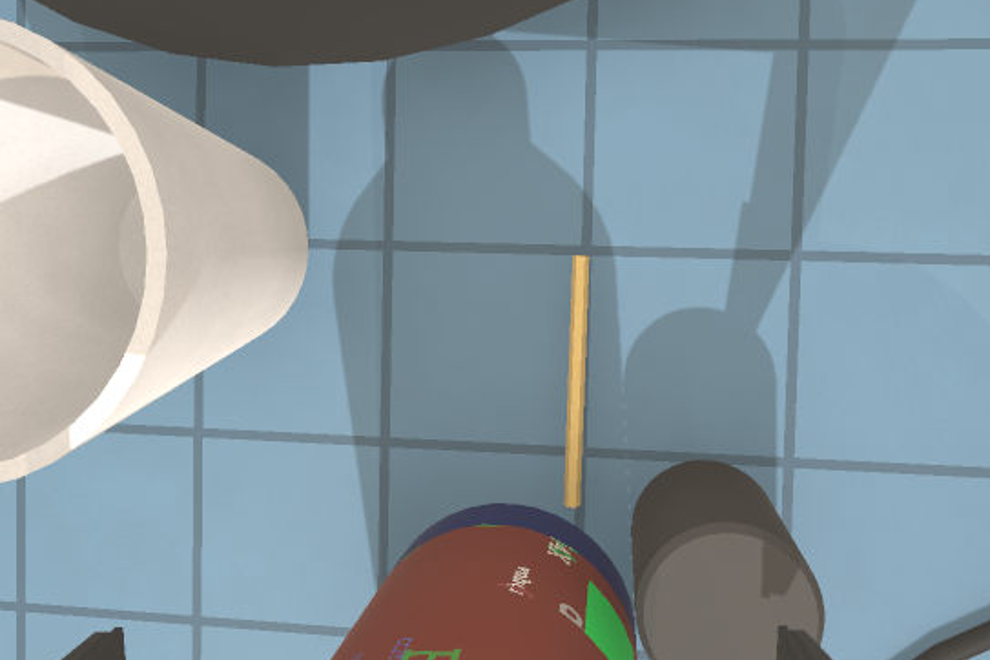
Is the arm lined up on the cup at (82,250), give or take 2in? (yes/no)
No.

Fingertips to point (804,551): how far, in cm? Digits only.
9.5

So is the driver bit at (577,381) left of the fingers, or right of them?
right

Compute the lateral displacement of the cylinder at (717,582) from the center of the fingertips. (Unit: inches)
right 1.8

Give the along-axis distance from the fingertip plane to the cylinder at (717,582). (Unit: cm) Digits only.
1.4

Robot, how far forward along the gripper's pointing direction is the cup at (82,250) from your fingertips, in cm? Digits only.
6.7

